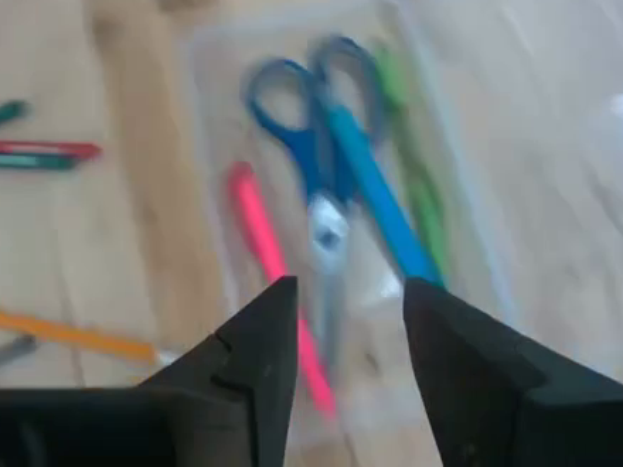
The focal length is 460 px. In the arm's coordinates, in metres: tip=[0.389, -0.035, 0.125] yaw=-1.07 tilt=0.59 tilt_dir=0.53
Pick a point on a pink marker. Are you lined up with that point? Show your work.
Pink marker: pixel (252, 211)
Spot straight below the gripper: (333, 310)
Offset right in the image ~ -0.043 m
Offset up in the image ~ 0.051 m
Image right, in the arm's axes = (cos(yaw), sin(yaw)) = (cos(-1.07), sin(-1.07)) = (0.480, -0.877)
Image up, in the arm's axes = (-sin(yaw), cos(yaw)) = (0.877, 0.480)
Move = offset right * image right + offset up * image up = -0.043 * (0.480, -0.877) + 0.051 * (0.877, 0.480) = (0.024, 0.062) m
Goal = tip + move = (0.389, -0.035) + (0.024, 0.062) = (0.413, 0.027) m
Distance to move = sqrt(0.024**2 + 0.062**2) = 0.066 m
Lined up (within 0.02 m)? 0.066 >= 0.02, so no
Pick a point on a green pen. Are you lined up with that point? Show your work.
Green pen: pixel (425, 203)
Spot straight below the gripper: (333, 310)
Offset right in the image ~ 0.050 m
Offset up in the image ~ 0.057 m
Image right, in the arm's axes = (cos(yaw), sin(yaw)) = (cos(-1.07), sin(-1.07)) = (0.480, -0.877)
Image up, in the arm's axes = (-sin(yaw), cos(yaw)) = (0.877, 0.480)
Move = offset right * image right + offset up * image up = 0.050 * (0.480, -0.877) + 0.057 * (0.877, 0.480) = (0.074, -0.016) m
Goal = tip + move = (0.389, -0.035) + (0.074, -0.016) = (0.463, -0.051) m
Distance to move = sqrt(0.074**2 + (-0.016)**2) = 0.076 m
Lined up (within 0.02 m)? 0.076 >= 0.02, so no
